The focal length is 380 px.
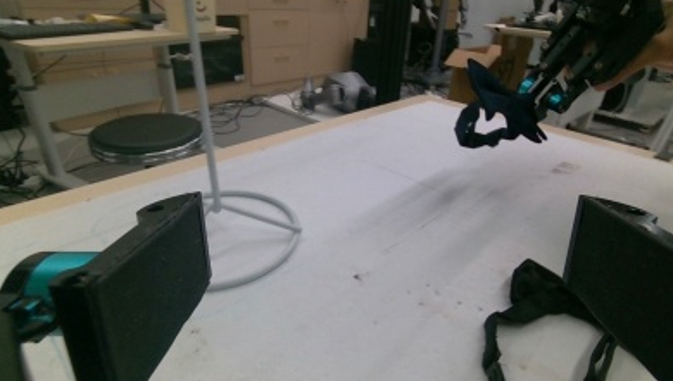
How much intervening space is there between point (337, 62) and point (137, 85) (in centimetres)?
194.6

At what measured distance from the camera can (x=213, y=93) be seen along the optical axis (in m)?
2.706

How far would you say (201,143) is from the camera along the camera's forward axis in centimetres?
114.7

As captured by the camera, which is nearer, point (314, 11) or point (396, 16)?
point (396, 16)

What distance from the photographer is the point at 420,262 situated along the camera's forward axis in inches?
11.66

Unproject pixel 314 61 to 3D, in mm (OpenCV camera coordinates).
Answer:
(-181, -1095, 3165)

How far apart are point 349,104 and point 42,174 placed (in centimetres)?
168.8

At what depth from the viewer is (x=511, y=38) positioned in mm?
2114

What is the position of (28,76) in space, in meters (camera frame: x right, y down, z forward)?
(-1.112, -0.412, 1.377)

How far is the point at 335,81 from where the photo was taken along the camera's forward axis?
2.485 m

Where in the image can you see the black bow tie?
(527, 312)

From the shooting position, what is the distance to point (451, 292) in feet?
0.883

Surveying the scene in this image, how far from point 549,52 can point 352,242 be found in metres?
0.261

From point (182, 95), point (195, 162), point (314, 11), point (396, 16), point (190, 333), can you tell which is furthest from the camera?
point (314, 11)

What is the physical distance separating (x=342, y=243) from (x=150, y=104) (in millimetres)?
2169

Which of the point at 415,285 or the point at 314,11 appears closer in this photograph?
the point at 415,285

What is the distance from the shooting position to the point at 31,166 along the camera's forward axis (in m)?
1.698

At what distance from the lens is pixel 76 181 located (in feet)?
5.200
